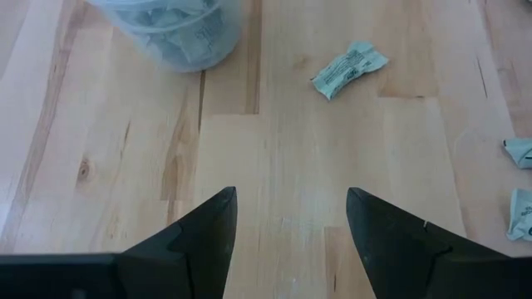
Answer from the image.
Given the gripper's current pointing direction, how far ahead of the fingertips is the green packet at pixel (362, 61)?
Around 12.1 centimeters forward.
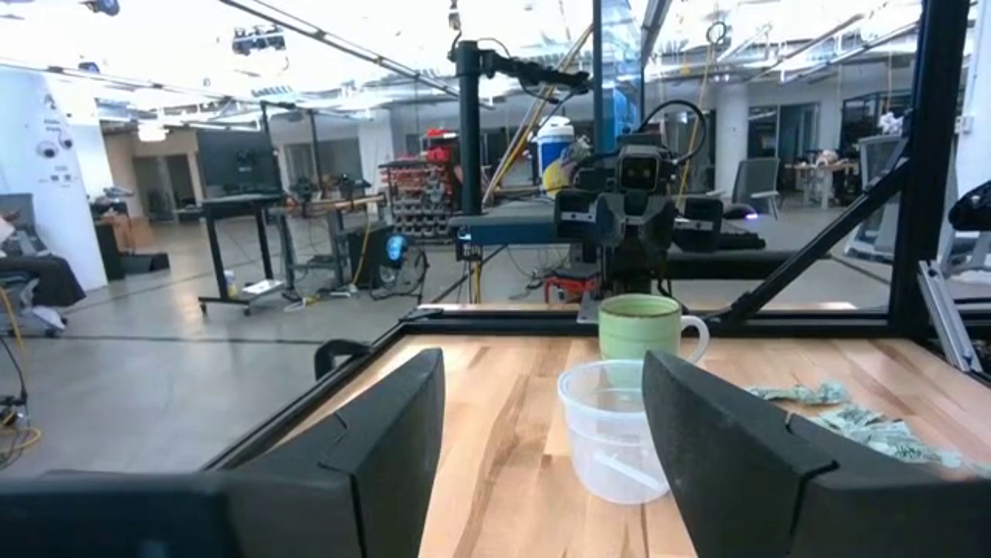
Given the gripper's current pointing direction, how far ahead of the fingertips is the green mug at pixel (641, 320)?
Around 28.1 centimeters forward.
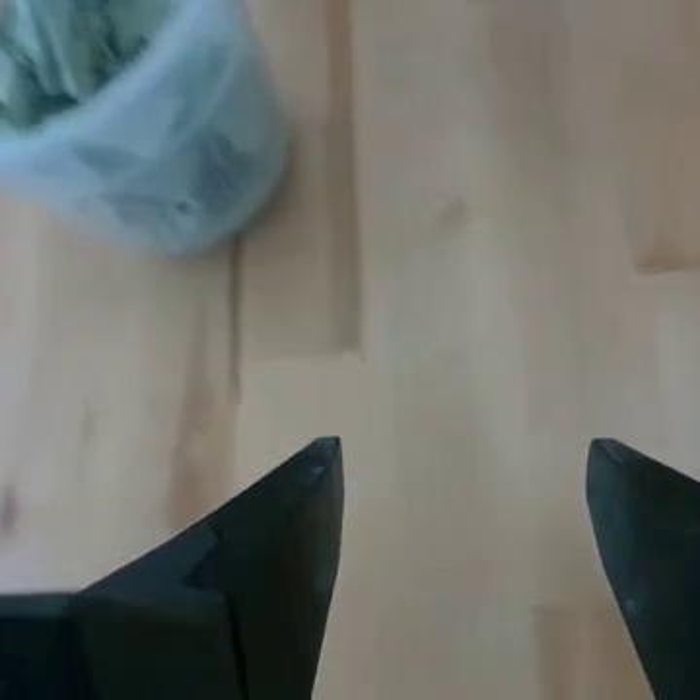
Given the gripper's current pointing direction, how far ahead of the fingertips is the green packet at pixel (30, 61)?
Around 8.8 centimeters forward.
